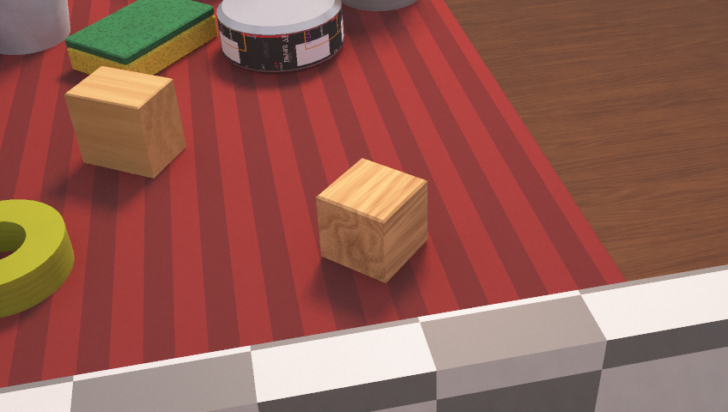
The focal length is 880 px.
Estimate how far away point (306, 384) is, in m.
0.223
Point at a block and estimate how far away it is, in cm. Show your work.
Pixel: (126, 121)
Edge pixels: (68, 111), (183, 132)
Size in the image = sqrt((183 - 68)^2 + (132 - 111)^2) = 117 px
Physical size: about 6.4 cm
Depth = focal length * physical size / size in the image = 880 * 6.4 / 117 = 48.1 cm
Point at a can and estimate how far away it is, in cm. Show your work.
Pixel: (280, 33)
Edge pixels: (220, 37), (342, 37)
Size in the image = 342 - 220 = 122 px
Physical size: about 8.2 cm
Depth = focal length * physical size / size in the image = 880 * 8.2 / 122 = 59.1 cm
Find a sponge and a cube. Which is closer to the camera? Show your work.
Sponge: at (143, 36), depth: about 58.4 cm
Cube: at (373, 219), depth: about 39.5 cm
Comparison: 39.5 < 58.4
Closer: cube
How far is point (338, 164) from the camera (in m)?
0.497
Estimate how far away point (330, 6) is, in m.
0.584
